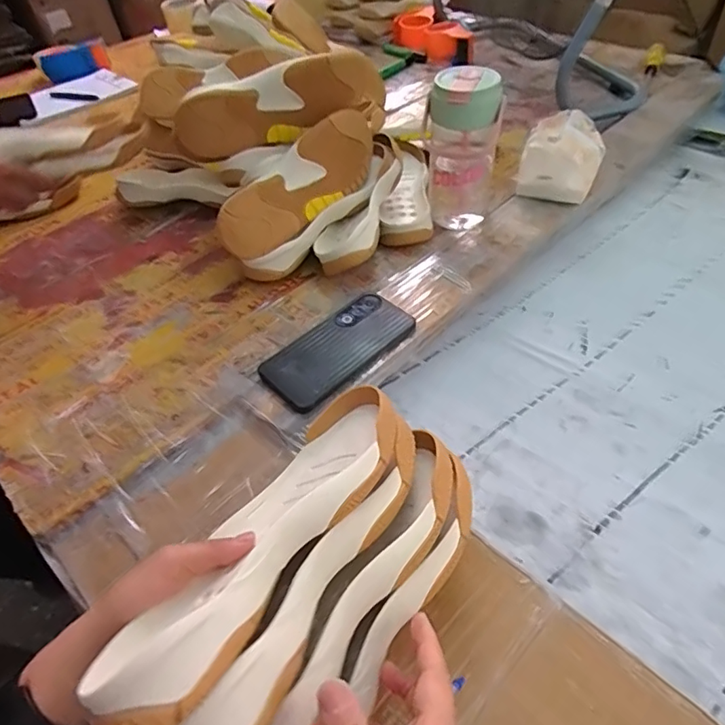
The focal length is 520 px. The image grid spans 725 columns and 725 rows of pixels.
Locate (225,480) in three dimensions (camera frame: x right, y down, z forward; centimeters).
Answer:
(-12.7, 10.9, 47.9)

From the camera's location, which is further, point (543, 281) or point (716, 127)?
point (716, 127)

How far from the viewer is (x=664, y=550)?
17.29 inches

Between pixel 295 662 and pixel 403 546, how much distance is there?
9.3 cm

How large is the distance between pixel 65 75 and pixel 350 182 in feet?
3.534

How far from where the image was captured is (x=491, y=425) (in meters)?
0.542

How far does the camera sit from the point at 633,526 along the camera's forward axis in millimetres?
454

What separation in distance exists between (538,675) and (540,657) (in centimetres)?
1.2

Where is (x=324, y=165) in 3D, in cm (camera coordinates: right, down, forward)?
(-4.8, -25.2, 66.1)

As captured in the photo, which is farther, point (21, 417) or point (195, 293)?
point (195, 293)

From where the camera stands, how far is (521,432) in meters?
0.535

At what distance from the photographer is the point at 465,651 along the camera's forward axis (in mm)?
370

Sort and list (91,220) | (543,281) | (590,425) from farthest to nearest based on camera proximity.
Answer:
(91,220), (543,281), (590,425)

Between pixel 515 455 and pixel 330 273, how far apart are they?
1.011 ft

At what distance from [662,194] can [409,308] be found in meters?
0.511

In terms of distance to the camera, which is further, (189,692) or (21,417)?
(21,417)

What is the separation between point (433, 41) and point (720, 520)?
114.6 centimetres

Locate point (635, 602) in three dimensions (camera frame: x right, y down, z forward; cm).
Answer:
(21.7, 19.1, 41.3)

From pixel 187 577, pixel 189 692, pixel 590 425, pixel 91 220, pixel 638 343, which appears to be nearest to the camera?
pixel 189 692

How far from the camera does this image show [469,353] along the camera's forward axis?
62.3 centimetres

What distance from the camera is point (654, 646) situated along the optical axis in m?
0.390

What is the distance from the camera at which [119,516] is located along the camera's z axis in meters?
0.462

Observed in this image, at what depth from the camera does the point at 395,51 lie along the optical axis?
1.200m
